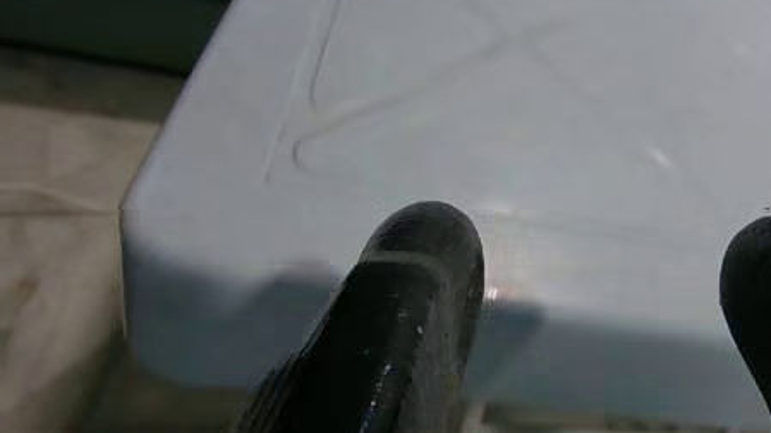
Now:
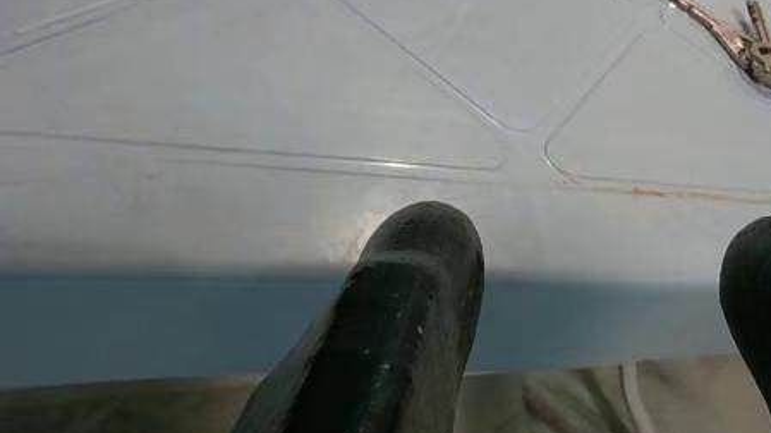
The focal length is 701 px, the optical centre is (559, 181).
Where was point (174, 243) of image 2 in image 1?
hidden
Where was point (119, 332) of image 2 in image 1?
hidden
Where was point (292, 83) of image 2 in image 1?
[550, 158]
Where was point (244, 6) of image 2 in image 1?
[503, 90]
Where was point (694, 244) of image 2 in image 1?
out of view
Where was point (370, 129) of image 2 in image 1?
[615, 202]
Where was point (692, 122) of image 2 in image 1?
out of view
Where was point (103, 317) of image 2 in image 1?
hidden
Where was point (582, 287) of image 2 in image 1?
out of view
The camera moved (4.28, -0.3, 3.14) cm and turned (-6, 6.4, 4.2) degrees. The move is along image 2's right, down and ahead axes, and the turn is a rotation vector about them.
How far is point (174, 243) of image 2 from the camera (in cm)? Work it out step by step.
Same point in image 1: hidden, so can't triangulate
Depth ≈ 14.1 cm
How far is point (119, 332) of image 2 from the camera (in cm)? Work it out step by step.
Same point in image 1: hidden, so can't triangulate
Depth ≈ 13.9 cm
